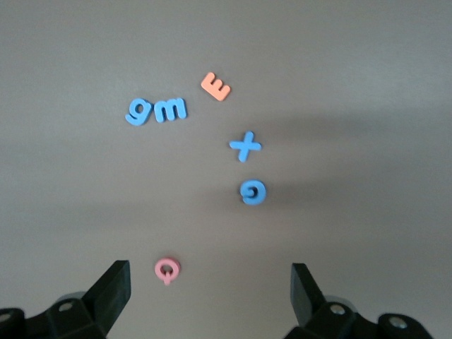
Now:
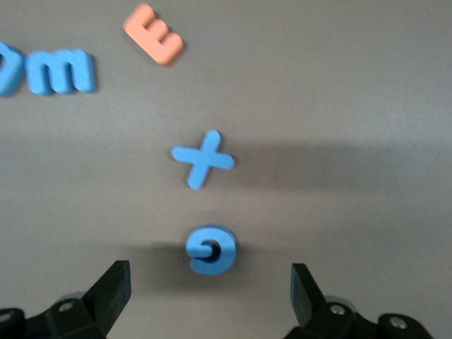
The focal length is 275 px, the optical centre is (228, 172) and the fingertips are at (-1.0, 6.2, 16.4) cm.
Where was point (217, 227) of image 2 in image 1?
[255, 179]
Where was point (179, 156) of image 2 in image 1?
[232, 146]
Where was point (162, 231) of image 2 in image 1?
[226, 185]
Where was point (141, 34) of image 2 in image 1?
[210, 87]
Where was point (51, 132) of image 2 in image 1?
[166, 140]
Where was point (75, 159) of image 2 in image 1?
[179, 153]
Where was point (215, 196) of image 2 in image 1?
[252, 164]
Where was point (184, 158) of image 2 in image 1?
[235, 147]
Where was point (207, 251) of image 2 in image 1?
[251, 192]
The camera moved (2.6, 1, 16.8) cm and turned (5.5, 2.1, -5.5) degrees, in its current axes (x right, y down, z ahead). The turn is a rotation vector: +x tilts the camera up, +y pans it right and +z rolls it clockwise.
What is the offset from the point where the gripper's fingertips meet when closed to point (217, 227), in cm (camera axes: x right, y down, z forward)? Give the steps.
Same point in image 1: (255, 179)
Lens distortion: small
With the camera's turn undone = (255, 179) rotated by (-5.5, -2.1, 5.5) degrees = (243, 208)
Shift in x = 243 − 217 = 26 px
Pixels from centre = 243 − 228 = 15 px
Depth = (focal length × move right − pixels from centre × move ahead) ÷ shift = (275 × 2.6 − 15 × 16.8) ÷ 26 = (715 − 252) ÷ 26 = 463 ÷ 26 = 17.8 cm
Right of the camera = (x − centre x) × depth ÷ focal length = (217 − 228) × 17.8 ÷ 275 = -0.7 cm
Down from the camera = (y − centre y) × depth ÷ focal length = (227 − 172) × 17.8 ÷ 275 = 3.6 cm
Offset = (right, down, depth) − fingertips = (-0.7, 3.6, 17.8) − (-1.0, 6.2, 16.4) = (0.3, -2.6, 1.4) cm
Would the fingertips close on that exact spot? no
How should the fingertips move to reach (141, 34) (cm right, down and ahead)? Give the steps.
Same point in image 1: (210, 87)
Lens distortion: small
With the camera's turn undone = (210, 87) rotated by (-5.5, -2.1, 5.5) degrees = (207, 113)
Shift in y = 113 − 34 = 79 px
Pixels from centre = 113 − 172 = -59 px
Depth = (focal length × move down − pixels from centre × move ahead) ÷ shift = (275 × 1 − (-59) × 16.8) ÷ 79 = (275 − (-991.2)) ÷ 79 = 1266.2 ÷ 79 = 16.0 cm
Right of the camera = (x − centre x) × depth ÷ focal length = (141 − 228) × 16.0 ÷ 275 = -5.1 cm
Down from the camera = (y − centre y) × depth ÷ focal length = (34 − 172) × 16.0 ÷ 275 = -8.0 cm
Offset = (right, down, depth) − fingertips = (-5.1, -8.0, 16.0) − (-1.0, 6.2, 16.4) = (-4.1, -14.2, -0.4) cm
Would the fingertips close on that exact spot? no
